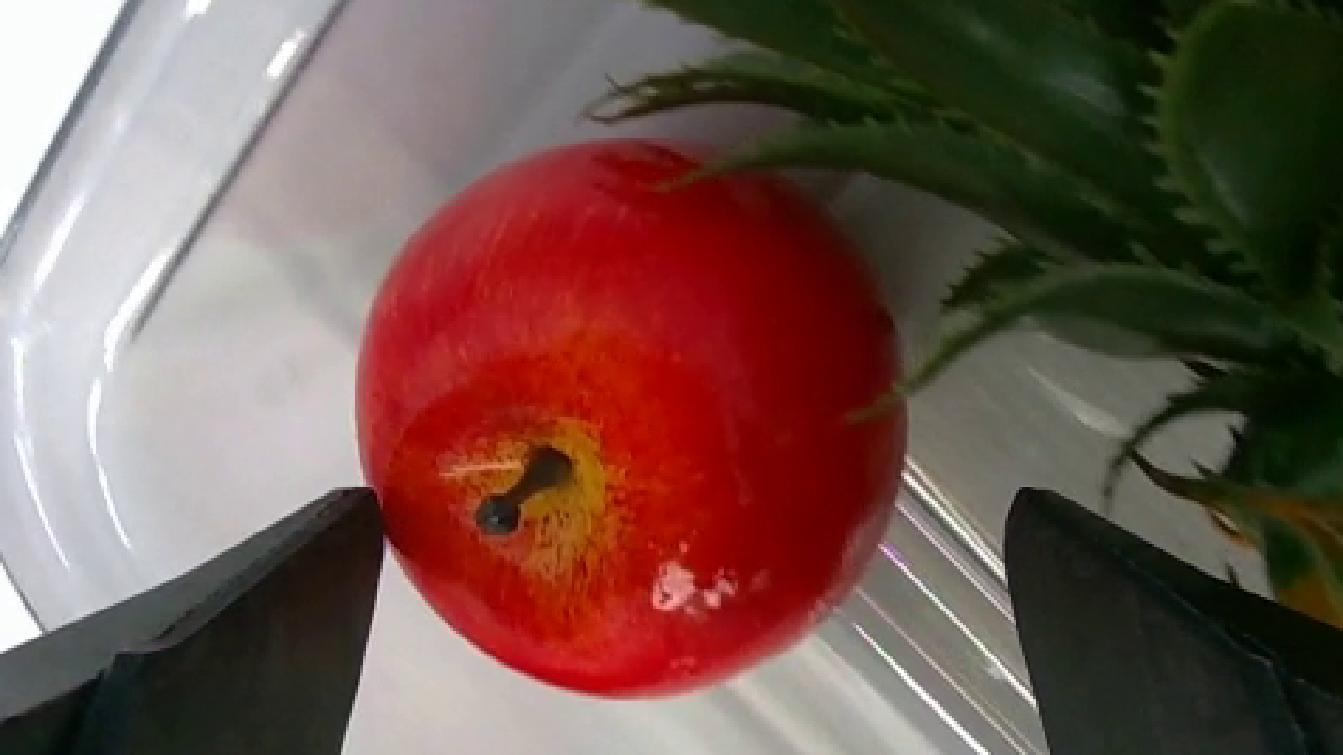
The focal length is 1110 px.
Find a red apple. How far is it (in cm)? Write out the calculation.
Position in the image: (632, 477)
Endpoints: (632, 142), (632, 694)
Size in pixels = 694 - 142 = 552 px
Actual size: about 7.2 cm
Distance = focal length * actual size / size in pixels = 1110 * 7.2 / 552 = 14.5 cm
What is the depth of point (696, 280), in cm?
13.4
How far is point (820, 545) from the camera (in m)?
0.141
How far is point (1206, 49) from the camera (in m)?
0.095
